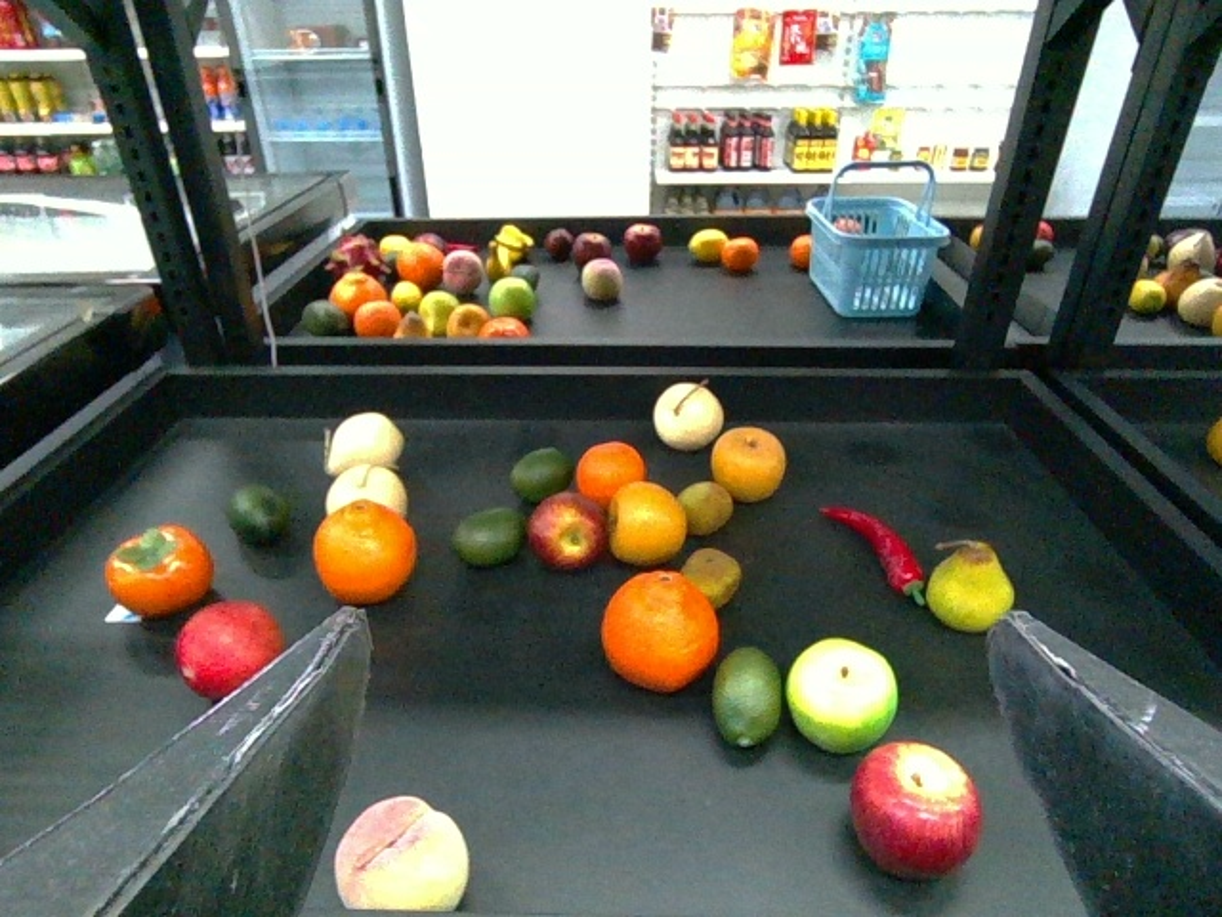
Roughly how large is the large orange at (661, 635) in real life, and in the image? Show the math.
Physical span ~ 9.6 cm
Opposite edges: (617, 591), (700, 673)
Apparent span = sqrt((700 - 617)**2 + (673 - 591)**2) = 117 px
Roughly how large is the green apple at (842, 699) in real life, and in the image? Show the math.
Physical span ~ 8.7 cm
Opposite edges: (842, 639), (842, 753)
Apparent span = 753 - 639 = 114 px
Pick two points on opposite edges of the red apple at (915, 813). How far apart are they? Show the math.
Physical span ~ 8.4 cm
Opposite edges: (915, 742), (915, 877)
Apparent span = 877 - 742 = 135 px
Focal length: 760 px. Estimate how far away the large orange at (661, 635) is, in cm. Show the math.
Distance from the camera = focal length * physical span / apparent span = 760 * 9.6 / 117 = 62.4 cm
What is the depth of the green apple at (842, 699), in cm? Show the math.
Distance from the camera = focal length * physical span / apparent span = 760 * 8.7 / 114 = 58.0 cm
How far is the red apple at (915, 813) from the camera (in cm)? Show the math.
Distance from the camera = focal length * physical span / apparent span = 760 * 8.4 / 135 = 47.3 cm
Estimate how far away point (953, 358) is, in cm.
110.9
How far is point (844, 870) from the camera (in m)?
0.509
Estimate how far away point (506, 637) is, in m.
0.705
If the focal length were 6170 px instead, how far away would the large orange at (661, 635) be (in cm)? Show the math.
Distance from the camera = focal length * physical span / apparent span = 6170 * 9.6 / 117 = 506.3 cm
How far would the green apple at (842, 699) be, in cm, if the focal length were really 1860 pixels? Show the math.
Distance from the camera = focal length * physical span / apparent span = 1860 * 8.7 / 114 = 141.9 cm
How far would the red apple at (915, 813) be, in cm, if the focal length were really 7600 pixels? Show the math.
Distance from the camera = focal length * physical span / apparent span = 7600 * 8.4 / 135 = 472.9 cm
